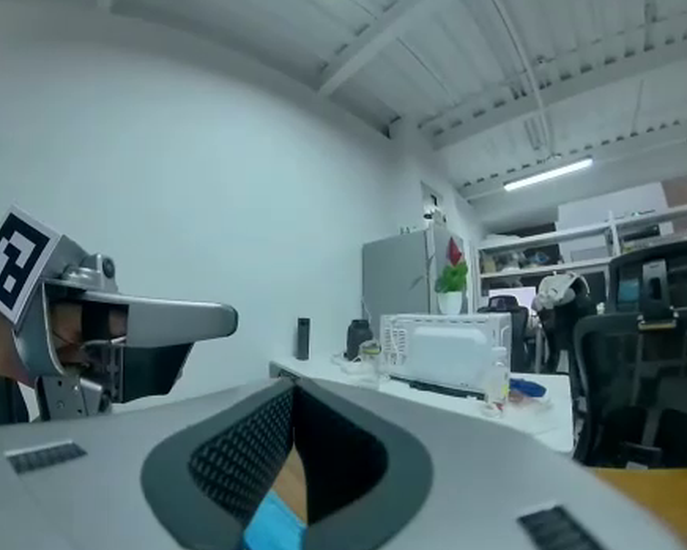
**Do you think the point at (498,237) or the point at (416,112) is closer to the camera?**
The point at (416,112).

**Do you think the point at (100,159) or the point at (270,221) is closer to the camera?**
The point at (100,159).

**Do you think the point at (484,259) or the point at (211,371) is closer to the camera?**
The point at (211,371).

